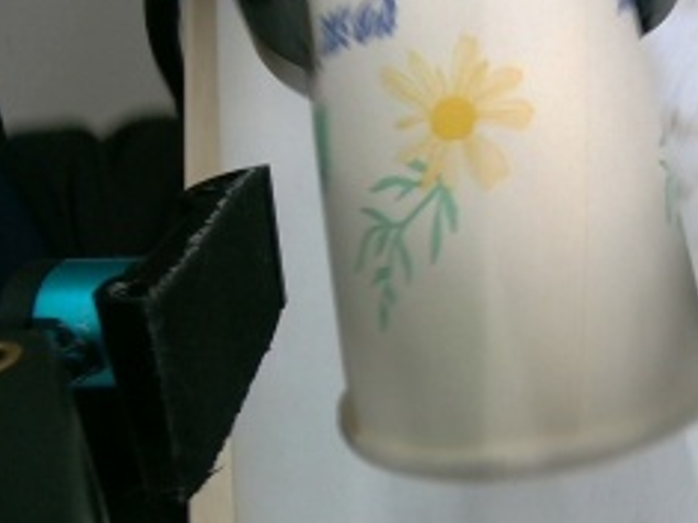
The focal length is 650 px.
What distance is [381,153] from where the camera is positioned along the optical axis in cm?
10.6

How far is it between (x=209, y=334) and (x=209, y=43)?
226 mm

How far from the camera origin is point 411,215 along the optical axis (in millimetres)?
104

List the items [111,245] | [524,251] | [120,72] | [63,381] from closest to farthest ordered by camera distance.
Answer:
[63,381], [524,251], [111,245], [120,72]

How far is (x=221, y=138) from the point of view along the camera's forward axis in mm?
258

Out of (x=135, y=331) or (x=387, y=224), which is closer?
(x=135, y=331)

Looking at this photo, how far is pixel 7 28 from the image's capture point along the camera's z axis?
1279 millimetres

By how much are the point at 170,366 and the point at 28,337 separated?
1.5 centimetres

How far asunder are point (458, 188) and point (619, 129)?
0.096ft

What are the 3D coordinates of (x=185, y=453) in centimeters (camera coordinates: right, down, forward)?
(-1.8, 2.2, 8.0)

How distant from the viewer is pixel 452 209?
10.1 centimetres

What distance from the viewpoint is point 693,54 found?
248 millimetres

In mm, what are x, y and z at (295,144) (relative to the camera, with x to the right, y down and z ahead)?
(-19, -45, 251)

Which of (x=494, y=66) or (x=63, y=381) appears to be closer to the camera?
(x=63, y=381)

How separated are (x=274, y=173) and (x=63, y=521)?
199mm

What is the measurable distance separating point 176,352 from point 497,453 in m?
0.050

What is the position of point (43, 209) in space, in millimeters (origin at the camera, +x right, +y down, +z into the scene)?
(-158, -28, 369)

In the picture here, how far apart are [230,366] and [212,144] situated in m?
0.179

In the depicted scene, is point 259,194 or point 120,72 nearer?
point 259,194

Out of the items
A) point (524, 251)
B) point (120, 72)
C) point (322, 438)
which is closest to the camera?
point (524, 251)

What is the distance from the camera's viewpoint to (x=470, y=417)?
0.327 ft

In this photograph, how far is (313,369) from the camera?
20.7 centimetres

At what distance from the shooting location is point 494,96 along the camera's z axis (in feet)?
0.326
